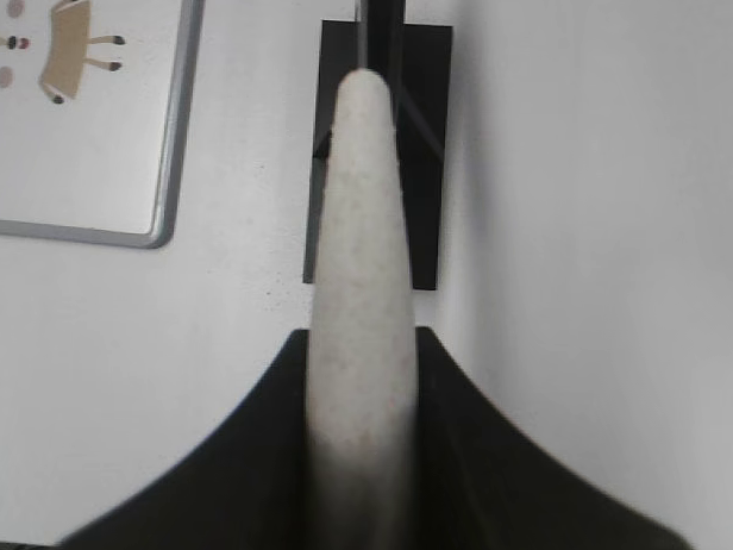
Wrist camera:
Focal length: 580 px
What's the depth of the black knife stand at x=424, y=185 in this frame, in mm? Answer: Approx. 342 millimetres.
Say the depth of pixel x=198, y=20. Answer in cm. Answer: Approx. 35.2 centimetres.
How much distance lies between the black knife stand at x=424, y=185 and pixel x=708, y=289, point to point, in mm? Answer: Approx. 176 millimetres.
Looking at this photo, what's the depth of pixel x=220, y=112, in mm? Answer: Approx. 353 millimetres.
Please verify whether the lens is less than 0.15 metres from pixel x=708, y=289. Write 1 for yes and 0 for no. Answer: 0
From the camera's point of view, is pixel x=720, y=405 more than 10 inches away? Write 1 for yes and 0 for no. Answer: 1
